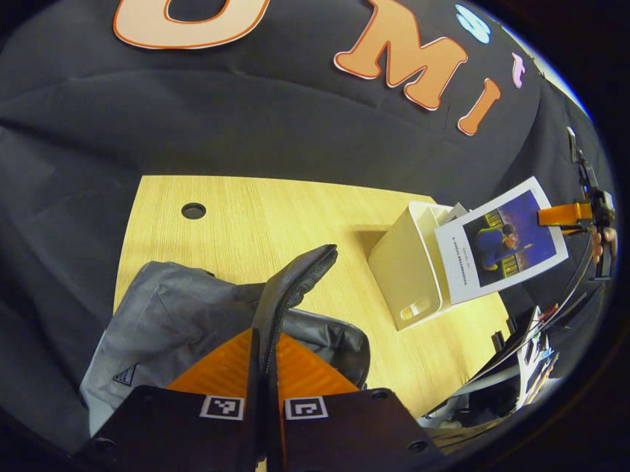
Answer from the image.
How far from the camera would you say the spot at pixel 276,104 is?
Looks like 464 millimeters.
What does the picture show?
It shows a wrist-camera view of a gripper at a grey bag on a wooden table, with a pale box and a printed sheet or booklet to the right.
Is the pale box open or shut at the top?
The pale box is open at the top.
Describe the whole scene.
A gripper with orange fingers holds part of a dark grey fabric bag on a light wooden table. To the right is a pale open-topped box, with another orange-tipped gripper holding a printed sheet or booklet above it. Dark cloth hangs behind the table, with large orange letters on it.
Quick one: depth of the grey fabric schoolbag at 170,319?
It's about 286 millimeters away.
Range to the spot at pixel 138,107?
The depth is 330 millimeters.
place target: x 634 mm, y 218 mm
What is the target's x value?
The target's x value is 634 mm.
Tell which is farther away: the spot at pixel 335,185 or the spot at pixel 323,316.
It would be the spot at pixel 335,185.
